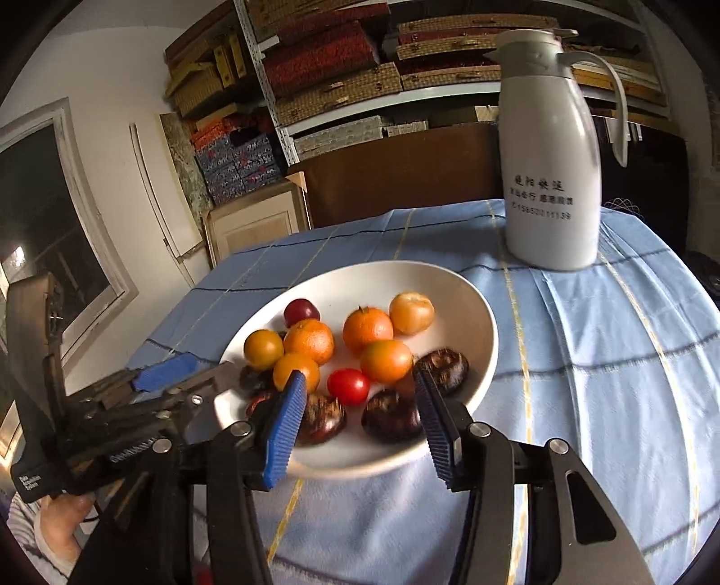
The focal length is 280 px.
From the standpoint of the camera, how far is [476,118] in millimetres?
832

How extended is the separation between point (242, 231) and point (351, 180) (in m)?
0.593

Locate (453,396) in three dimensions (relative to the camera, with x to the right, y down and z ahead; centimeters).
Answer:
(6.3, 6.2, 17.6)

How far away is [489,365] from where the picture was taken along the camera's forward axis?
0.166m

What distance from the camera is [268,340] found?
0.712 ft

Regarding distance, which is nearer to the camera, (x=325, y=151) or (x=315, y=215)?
(x=325, y=151)

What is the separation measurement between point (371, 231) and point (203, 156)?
4.401 ft

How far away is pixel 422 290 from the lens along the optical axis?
0.294 metres

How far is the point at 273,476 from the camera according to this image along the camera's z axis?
0.217 feet

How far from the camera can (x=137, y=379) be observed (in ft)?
0.502

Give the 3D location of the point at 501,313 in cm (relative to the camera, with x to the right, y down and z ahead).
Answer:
(13.9, 0.8, 25.1)

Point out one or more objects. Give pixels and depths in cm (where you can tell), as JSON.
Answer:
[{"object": "red cherry tomato", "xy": [349, 386], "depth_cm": 19.2}, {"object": "white plate", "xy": [477, 315], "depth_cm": 22.1}, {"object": "dark red plum", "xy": [301, 312]}, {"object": "tall white thermos jug", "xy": [554, 153], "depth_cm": 20.6}]

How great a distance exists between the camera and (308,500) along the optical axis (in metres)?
0.155

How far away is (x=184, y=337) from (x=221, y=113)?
4.558 ft

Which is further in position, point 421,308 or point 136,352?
point 136,352

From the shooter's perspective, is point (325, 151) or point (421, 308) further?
point (325, 151)

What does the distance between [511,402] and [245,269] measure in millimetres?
531

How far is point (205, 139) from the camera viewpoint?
1.148 meters
